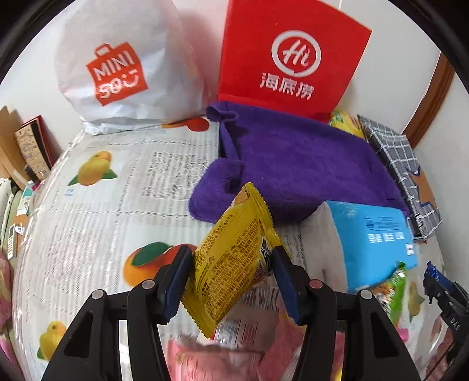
Q: To get the white MINISO bag located at (x=126, y=69) out of the picture by the longest sideways route, do I slide it left or right?
A: right
Q: For someone standing behind the camera and looking the same way, is the white MINISO bag located at (x=126, y=69) to their left or right?
A: left
